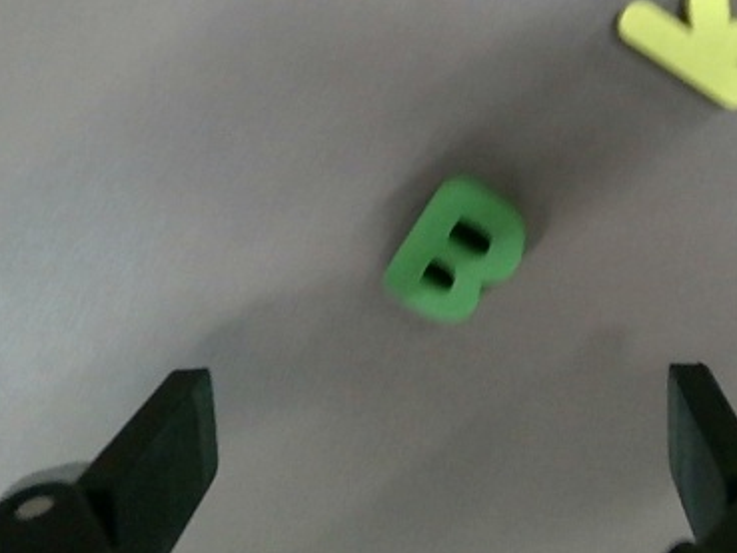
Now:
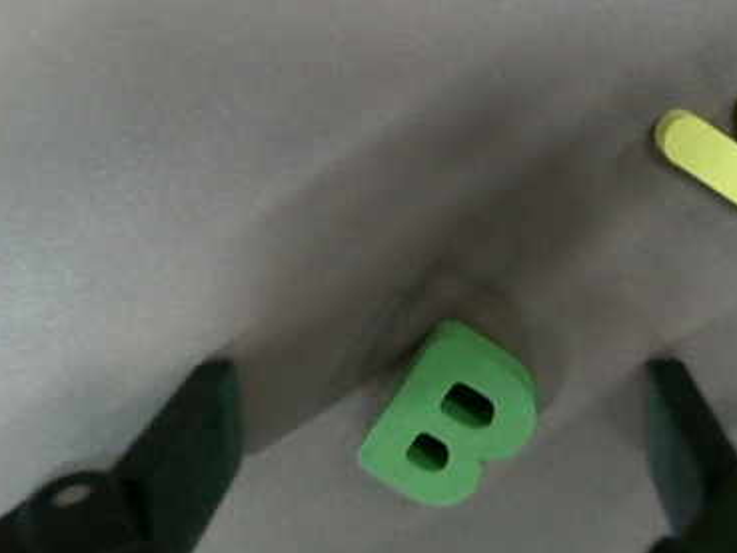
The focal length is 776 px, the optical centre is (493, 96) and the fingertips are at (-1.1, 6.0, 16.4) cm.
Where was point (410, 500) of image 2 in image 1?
[424, 320]
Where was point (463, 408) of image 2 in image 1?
[466, 240]
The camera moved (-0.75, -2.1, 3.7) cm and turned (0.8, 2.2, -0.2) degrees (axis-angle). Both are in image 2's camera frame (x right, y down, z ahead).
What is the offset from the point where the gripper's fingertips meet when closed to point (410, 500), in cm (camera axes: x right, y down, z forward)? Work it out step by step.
In image 1: (424, 320)
Lens distortion: small
With the camera's turn undone = (424, 320) rotated by (-0.8, -2.2, 0.2) degrees = (393, 332)
Shift in y = 332 - 500 = -168 px
Pixels from centre = 332 - 96 = 236 px
Depth = (focal length · move down - pixels from centre · move ahead) / shift = (776 · (-2.1) - 236 · 3.7) / (-168) = (-1629.6 - 873.2) / (-168) = -2502.8 / (-168) = 14.9 cm
Right of the camera = (x - centre x) · depth / focal length = (410 - 493) · 14.9 / 776 = -1.6 cm
Down from the camera = (y - centre y) · depth / focal length = (500 - 96) · 14.9 / 776 = 7.8 cm
Offset = (right, down, depth) - fingertips = (-1.6, 7.8, 14.9) - (-1.1, 6.0, 16.4) = (-0.5, 1.8, -1.5) cm
Would closing now pinch that exact spot? maybe
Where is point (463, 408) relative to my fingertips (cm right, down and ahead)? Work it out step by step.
In image 1: (466, 240)
Lens distortion: small
With the camera's turn undone = (466, 240) rotated by (-0.8, -2.2, 0.2) degrees = (435, 251)
Shift in y = 251 - 408 = -157 px
Pixels from centre = 251 - 96 = 155 px
Depth = (focal length · move down - pixels from centre · move ahead) / shift = (776 · (-2.1) - 155 · 3.7) / (-157) = (-1629.6 - 573.5) / (-157) = -2203.1 / (-157) = 14.0 cm
Right of the camera = (x - centre x) · depth / focal length = (463 - 493) · 14.0 / 776 = -0.5 cm
Down from the camera = (y - centre y) · depth / focal length = (408 - 96) · 14.0 / 776 = 5.6 cm
Offset = (right, down, depth) - fingertips = (-0.5, 5.6, 14.0) - (-1.1, 6.0, 16.4) = (0.6, -0.4, -2.4) cm
Would closing now pinch that exact spot? yes
